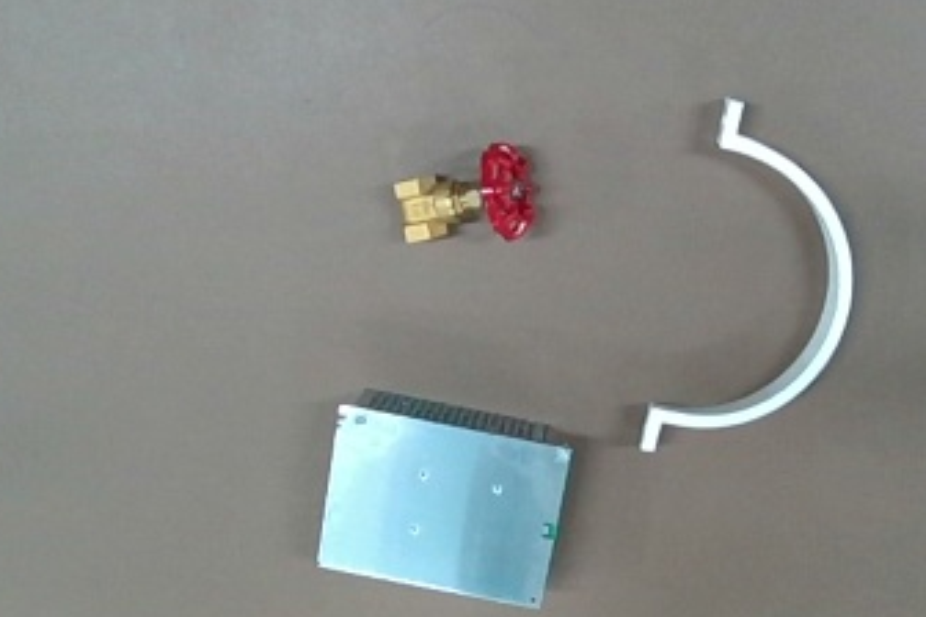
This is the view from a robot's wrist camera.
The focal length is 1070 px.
the small grey metal box_width (cm) = 12.8
straight-line distance the white curved clamp seen at <767, 400> to the small grey metal box seen at <442, 499> (cm) = 18.9
